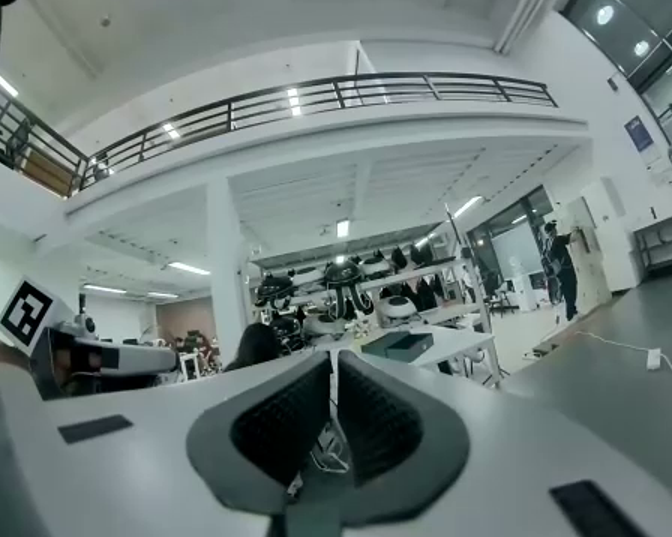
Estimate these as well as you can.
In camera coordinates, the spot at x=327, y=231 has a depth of 4.215m.
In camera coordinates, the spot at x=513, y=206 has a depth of 4.358m.
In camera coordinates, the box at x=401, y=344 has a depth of 1.068m.
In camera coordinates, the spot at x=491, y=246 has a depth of 5.319m.
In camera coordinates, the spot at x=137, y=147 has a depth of 2.207m.
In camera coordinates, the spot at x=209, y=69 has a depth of 2.623m.
